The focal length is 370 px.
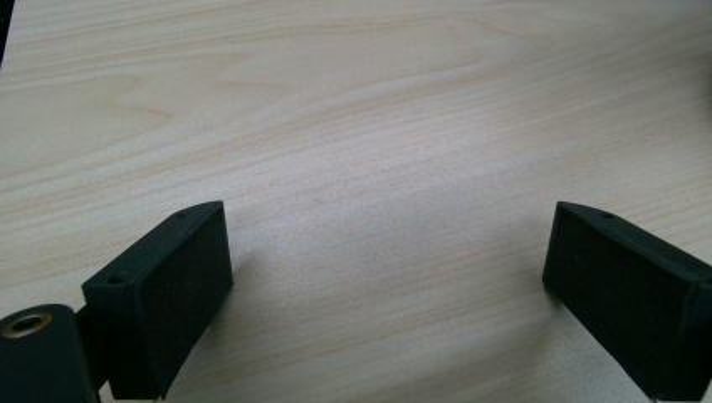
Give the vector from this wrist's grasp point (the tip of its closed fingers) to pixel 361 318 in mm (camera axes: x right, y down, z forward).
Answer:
(-8, 31, 8)

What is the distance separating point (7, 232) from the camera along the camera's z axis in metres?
0.133

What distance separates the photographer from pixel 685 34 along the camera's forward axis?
0.181 m

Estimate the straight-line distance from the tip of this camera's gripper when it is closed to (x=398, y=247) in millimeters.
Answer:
22

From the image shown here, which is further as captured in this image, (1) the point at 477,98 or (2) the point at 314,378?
(1) the point at 477,98

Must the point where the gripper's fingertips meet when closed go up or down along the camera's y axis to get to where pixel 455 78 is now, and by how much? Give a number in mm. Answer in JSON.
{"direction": "up", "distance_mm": 64}

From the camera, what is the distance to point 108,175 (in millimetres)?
144

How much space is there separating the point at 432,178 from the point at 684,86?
0.130 m

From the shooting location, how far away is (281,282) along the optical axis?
0.126 metres

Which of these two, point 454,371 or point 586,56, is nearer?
point 454,371

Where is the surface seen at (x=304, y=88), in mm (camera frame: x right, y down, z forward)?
(-23, -52, 165)

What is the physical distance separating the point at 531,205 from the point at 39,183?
0.192 metres

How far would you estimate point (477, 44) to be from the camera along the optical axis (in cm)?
17.3

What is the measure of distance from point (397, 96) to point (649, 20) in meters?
0.139

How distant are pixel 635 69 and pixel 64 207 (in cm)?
25.2

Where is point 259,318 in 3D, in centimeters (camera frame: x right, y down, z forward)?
(-3.2, 3.9, 12.1)

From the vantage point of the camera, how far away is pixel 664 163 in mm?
148

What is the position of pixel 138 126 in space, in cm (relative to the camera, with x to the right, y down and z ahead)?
(-9.3, -3.2, 15.5)

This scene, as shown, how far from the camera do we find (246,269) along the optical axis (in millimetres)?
128

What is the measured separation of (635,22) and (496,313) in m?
0.169

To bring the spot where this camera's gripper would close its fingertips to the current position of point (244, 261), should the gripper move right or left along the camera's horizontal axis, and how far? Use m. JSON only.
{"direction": "left", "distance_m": 0.049}

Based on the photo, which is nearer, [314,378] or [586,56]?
[314,378]

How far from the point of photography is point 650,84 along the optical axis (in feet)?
0.544

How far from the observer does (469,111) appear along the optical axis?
0.518 feet

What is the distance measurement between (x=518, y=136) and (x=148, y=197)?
151 millimetres
